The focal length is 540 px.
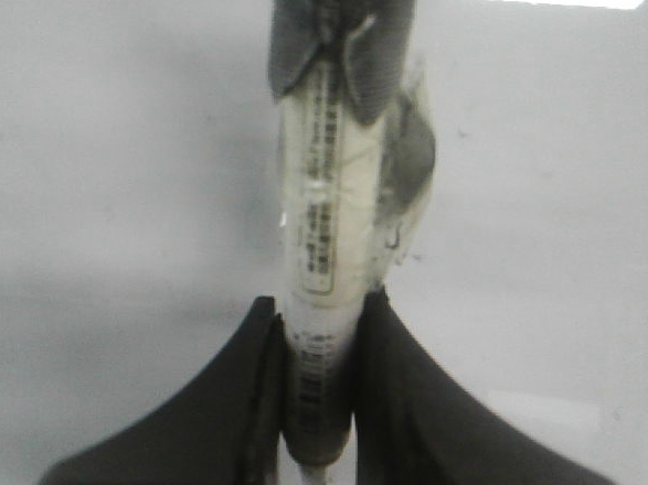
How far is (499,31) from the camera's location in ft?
0.444

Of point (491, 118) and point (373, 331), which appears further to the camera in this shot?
point (491, 118)

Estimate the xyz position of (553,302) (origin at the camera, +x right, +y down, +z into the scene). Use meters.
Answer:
(0.071, 0.018, 0.169)

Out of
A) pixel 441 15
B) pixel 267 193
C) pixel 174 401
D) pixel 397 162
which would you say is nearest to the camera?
pixel 174 401

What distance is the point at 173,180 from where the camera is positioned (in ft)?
0.535

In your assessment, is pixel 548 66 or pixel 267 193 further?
pixel 267 193

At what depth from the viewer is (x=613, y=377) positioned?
0.180m

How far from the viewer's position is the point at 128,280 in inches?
7.13

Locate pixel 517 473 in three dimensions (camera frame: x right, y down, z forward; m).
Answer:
(0.022, 0.026, 0.062)

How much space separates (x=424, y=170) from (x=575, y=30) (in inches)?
2.51

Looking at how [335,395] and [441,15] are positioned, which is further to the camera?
[441,15]

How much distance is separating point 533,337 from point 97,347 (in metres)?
0.148

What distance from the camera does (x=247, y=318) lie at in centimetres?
11.1

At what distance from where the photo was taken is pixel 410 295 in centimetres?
17.4

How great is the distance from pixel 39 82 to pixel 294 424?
11.8 centimetres

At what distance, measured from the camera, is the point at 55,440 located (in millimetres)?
219

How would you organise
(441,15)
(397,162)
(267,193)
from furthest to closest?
(267,193)
(441,15)
(397,162)

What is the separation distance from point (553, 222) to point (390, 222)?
0.246 feet

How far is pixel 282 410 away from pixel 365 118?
0.210 ft

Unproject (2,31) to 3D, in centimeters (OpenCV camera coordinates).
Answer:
(-8.8, -5.8, 14.7)

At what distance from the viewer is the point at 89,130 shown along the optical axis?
158 mm

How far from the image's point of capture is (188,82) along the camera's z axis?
14.9cm

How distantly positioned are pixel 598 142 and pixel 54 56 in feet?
0.495
